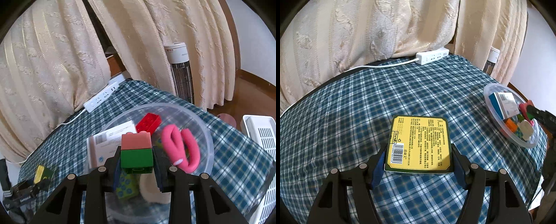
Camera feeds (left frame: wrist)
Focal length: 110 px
Actual length of the pink brick at (136, 142), please. (Unit: centimeters) Reply in plain English. End to end, the pink brick at (136, 142) spans about 3.1 cm.
what's the real distance the patterned green block at (126, 187) to the white carton at (110, 137)
(Unit: centimeters) Reply in plain English. The white carton at (110, 137) lies at a distance from the patterned green block at (126, 187) of about 9.0 cm.
I need to know which of the pink brick at (136, 142) and the red brick at (149, 121) is farther from the camera. Reply in plain English. Between the pink brick at (136, 142) and the red brick at (149, 121), the greater distance from the camera belongs to the red brick.
